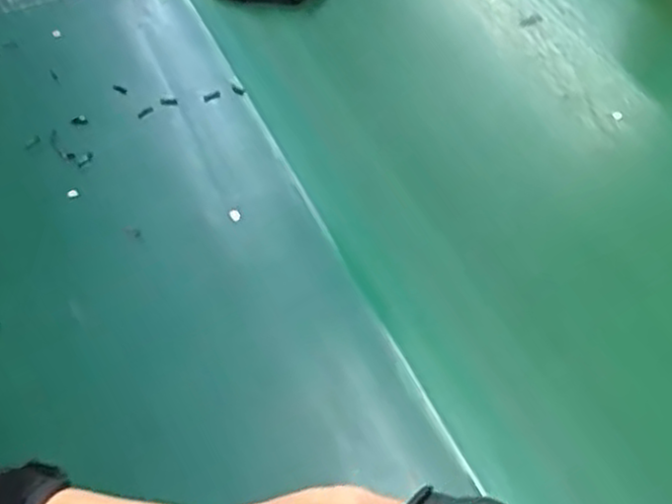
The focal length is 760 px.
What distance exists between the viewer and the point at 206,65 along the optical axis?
606mm

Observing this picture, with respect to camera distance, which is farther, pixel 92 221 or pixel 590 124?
pixel 590 124

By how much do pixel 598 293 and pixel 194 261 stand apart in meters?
0.603

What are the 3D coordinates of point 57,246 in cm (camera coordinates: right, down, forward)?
(-18.9, -0.4, 50.3)

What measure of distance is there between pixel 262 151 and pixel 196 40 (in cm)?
14.9

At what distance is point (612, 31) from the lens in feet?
2.649

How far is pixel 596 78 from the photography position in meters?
0.613

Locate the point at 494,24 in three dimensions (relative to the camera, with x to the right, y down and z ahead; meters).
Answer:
(0.133, -0.194, 0.654)

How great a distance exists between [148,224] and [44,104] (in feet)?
0.502

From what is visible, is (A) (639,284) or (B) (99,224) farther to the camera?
(A) (639,284)

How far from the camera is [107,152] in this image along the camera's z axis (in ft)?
1.825

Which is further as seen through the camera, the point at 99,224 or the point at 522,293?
the point at 522,293

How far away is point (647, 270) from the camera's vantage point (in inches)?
36.11

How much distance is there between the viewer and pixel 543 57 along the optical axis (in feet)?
2.069

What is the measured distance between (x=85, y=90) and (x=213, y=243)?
190 millimetres

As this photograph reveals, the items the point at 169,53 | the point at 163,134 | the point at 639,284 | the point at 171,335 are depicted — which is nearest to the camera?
the point at 171,335

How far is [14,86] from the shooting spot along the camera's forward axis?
23.39 inches

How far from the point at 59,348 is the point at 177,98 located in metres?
0.223

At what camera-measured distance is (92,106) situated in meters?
0.579

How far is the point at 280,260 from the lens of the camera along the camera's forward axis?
496 mm

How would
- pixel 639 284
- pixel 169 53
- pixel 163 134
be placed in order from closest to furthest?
pixel 163 134
pixel 169 53
pixel 639 284

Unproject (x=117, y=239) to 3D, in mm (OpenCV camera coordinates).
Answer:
(-148, -8, 505)

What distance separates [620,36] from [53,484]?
0.716 m
